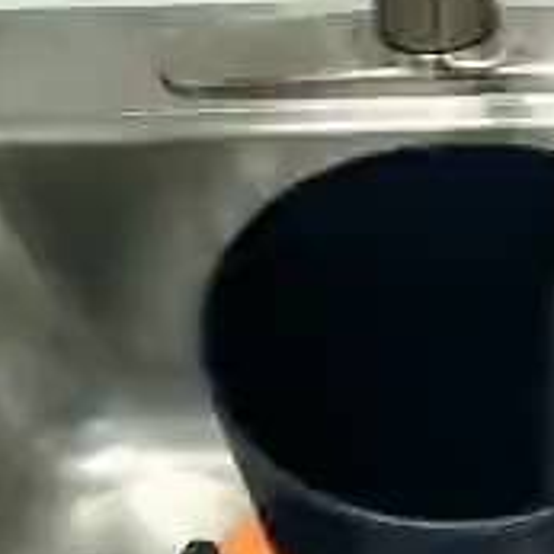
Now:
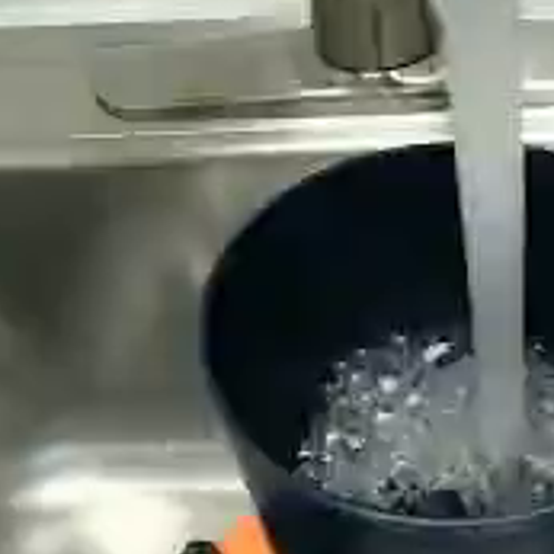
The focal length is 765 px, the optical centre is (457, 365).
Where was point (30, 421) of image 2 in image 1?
[81, 391]
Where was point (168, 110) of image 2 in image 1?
[228, 88]
